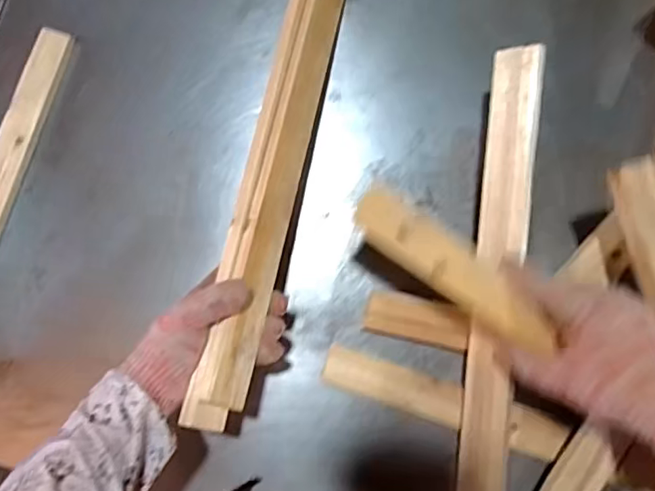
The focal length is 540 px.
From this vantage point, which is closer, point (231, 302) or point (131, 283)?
point (231, 302)

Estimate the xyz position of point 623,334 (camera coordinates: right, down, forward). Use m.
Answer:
(0.218, 0.066, 0.426)

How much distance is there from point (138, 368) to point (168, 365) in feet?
0.081

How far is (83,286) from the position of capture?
0.572 metres

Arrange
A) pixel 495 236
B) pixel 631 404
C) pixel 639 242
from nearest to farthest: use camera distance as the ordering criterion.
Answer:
pixel 631 404 < pixel 639 242 < pixel 495 236

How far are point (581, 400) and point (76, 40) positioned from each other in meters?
0.613

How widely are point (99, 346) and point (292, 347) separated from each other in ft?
0.689

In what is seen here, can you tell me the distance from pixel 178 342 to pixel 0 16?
46.4 cm

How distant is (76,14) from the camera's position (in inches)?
23.19

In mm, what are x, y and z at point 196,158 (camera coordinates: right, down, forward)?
(-148, -98, 593)

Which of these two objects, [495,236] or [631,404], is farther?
[495,236]

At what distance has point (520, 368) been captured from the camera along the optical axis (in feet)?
1.508

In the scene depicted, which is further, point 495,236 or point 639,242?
point 495,236

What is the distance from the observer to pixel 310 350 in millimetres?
574

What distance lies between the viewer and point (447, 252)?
463mm

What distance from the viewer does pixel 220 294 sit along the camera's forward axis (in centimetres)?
44.1

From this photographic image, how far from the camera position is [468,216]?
0.582m

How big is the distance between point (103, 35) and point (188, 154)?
0.171 metres

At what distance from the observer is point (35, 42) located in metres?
0.578

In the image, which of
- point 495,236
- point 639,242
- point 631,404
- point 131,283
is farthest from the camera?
point 131,283

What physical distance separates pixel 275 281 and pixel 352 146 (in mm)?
193

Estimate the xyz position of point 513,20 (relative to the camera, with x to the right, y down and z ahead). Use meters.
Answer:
(0.200, -0.245, 0.603)

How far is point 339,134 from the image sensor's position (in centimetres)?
60.4
